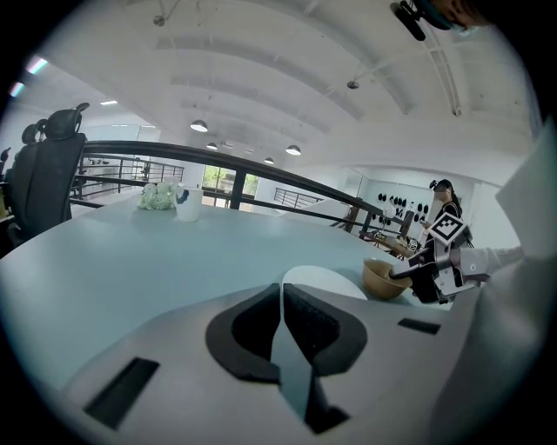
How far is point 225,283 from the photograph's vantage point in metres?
0.17

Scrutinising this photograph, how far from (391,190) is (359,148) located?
202.8 cm

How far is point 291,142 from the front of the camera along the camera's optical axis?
17.769 ft

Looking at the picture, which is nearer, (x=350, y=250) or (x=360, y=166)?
(x=350, y=250)

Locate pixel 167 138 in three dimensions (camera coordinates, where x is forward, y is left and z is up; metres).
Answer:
(3.682, 4.337, 3.221)

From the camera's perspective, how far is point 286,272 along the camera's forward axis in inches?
9.75

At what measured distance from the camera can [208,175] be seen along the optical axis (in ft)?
21.25

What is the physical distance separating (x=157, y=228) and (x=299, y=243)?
15.72 inches

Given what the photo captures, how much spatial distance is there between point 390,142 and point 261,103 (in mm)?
3839

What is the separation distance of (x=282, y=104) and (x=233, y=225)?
465.2 cm

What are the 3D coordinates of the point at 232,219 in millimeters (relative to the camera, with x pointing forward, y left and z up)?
(476, 173, 6)

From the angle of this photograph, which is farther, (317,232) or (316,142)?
(316,142)

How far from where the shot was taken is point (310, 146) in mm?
5064

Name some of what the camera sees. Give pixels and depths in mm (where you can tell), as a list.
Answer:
- bowl (382, 277)
- plate (327, 282): 240 mm

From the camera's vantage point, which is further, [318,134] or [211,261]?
[318,134]

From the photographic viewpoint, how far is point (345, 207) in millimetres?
3088

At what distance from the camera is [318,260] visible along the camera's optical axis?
13.05 inches

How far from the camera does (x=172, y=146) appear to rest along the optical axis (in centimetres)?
52.1
